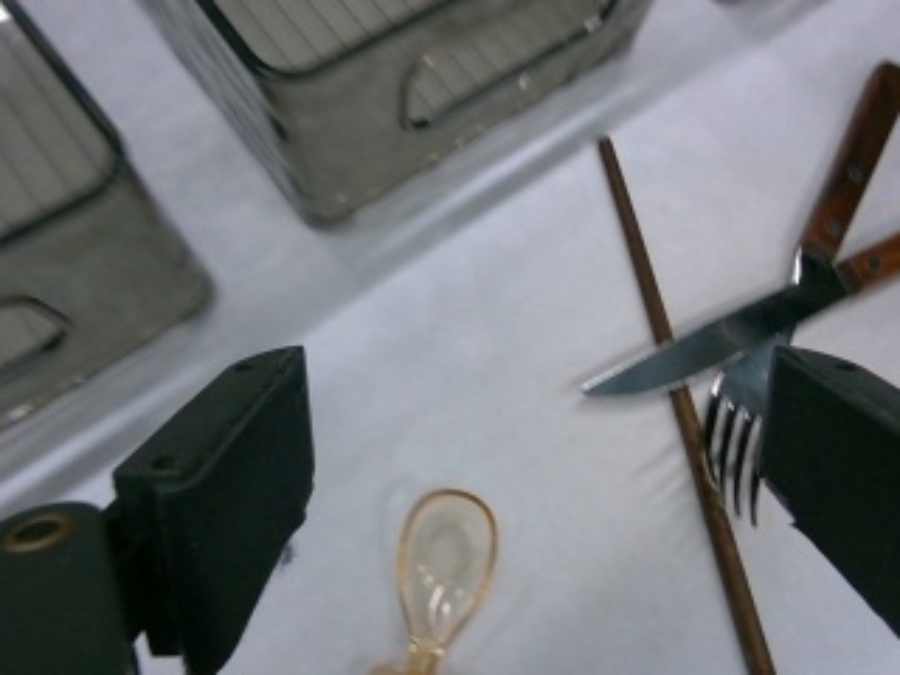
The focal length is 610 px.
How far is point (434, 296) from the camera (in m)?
0.203
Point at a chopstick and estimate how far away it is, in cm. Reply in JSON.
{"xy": [682, 395], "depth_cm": 20.2}
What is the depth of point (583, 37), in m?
0.202
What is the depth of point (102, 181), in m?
0.121
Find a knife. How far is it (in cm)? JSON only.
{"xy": [724, 344], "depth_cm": 20.3}
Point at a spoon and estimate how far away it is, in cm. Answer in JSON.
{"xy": [448, 563], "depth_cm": 18.0}
